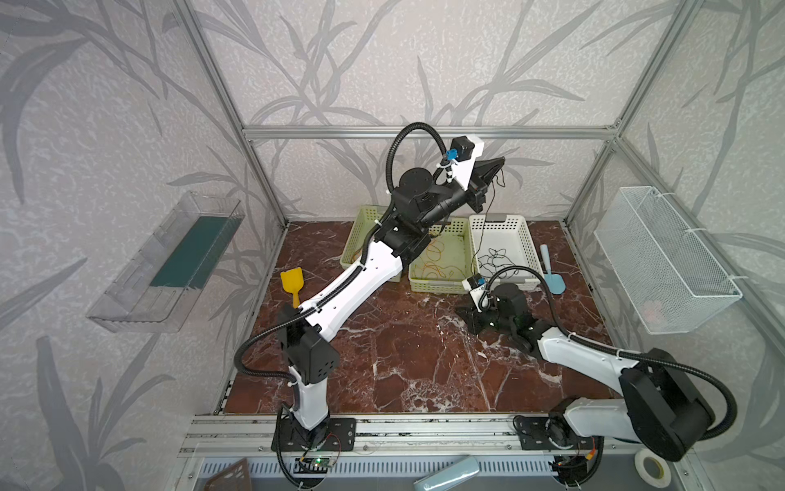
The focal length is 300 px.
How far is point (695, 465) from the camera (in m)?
0.720
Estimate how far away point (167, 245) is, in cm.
69.7
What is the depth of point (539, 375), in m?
0.852
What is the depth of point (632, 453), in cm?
73.1
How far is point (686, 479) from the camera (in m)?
0.697
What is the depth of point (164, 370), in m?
0.699
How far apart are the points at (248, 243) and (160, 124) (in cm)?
45.3
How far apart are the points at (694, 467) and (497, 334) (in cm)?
52.8
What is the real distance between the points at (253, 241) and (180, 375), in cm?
47.2
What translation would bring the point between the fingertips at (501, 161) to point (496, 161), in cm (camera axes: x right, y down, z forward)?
-1.4, 0.6, -1.4
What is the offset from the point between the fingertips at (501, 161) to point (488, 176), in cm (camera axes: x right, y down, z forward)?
-2.5, 2.9, 0.6
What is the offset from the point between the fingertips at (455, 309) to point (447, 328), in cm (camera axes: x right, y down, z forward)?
-1.3, 7.4, 7.3
